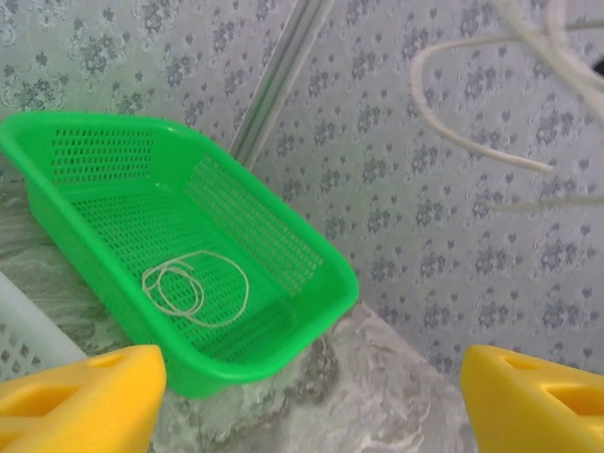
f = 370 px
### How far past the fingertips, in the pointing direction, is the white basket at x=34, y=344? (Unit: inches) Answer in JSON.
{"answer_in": 3.6}

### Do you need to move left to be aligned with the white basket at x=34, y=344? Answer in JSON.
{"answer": true}

